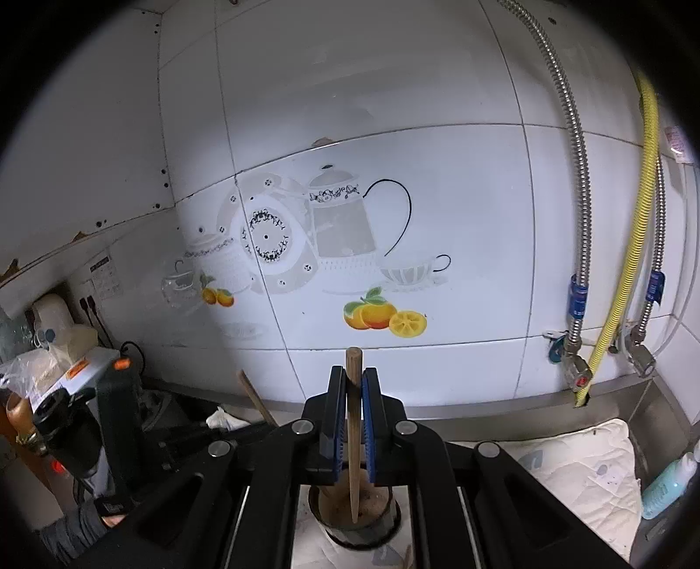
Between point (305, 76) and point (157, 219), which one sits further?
point (157, 219)

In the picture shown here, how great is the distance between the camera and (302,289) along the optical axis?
12.95 inches

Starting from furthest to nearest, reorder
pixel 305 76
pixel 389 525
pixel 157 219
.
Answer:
pixel 157 219 → pixel 389 525 → pixel 305 76

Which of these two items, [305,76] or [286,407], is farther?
[286,407]

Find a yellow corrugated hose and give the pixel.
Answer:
[631, 271]

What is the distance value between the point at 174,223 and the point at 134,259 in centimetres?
16.1

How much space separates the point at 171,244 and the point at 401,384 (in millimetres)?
409

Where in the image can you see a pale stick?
(353,363)

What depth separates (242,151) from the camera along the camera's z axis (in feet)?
0.87

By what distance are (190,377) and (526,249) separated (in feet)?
2.08

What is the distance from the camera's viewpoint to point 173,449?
0.17 m

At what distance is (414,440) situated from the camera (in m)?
0.07

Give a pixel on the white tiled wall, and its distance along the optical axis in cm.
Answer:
(393,88), 20.4 cm

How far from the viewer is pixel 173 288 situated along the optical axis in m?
0.39

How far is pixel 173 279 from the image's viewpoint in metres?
0.38

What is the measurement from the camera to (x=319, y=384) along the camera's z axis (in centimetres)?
39.8

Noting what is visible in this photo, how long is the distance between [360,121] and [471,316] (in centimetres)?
24.8

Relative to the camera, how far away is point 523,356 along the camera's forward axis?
0.981ft

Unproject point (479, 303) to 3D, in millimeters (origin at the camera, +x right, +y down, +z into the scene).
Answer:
(147, 1, 284)

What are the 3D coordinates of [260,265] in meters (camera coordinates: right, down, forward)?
(-0.116, -0.047, 0.327)
